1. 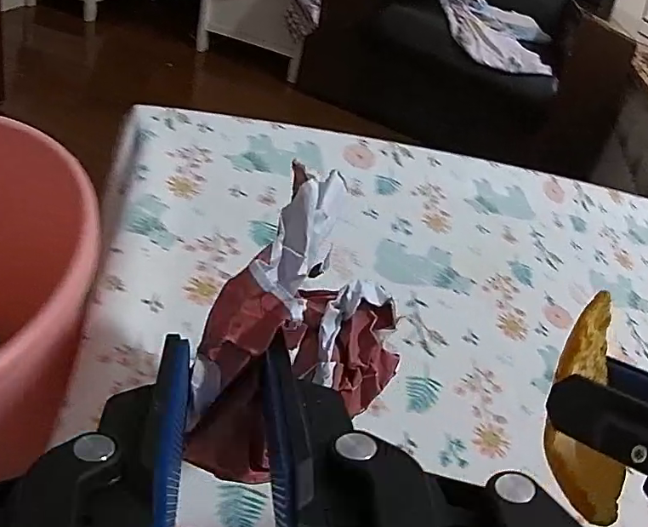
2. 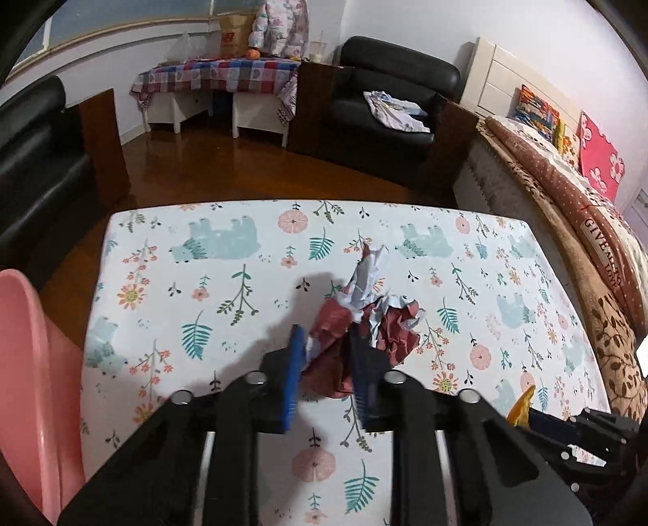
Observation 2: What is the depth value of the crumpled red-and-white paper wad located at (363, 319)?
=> 122 millimeters
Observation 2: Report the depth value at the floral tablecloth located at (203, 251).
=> 164 millimeters
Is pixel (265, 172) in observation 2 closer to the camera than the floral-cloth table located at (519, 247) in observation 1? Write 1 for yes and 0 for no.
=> 0
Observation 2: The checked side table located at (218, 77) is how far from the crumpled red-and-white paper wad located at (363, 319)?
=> 1557 millimeters
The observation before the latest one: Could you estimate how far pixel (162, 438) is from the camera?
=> 84 millimeters
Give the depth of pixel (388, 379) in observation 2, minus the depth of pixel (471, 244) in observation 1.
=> -276 millimeters
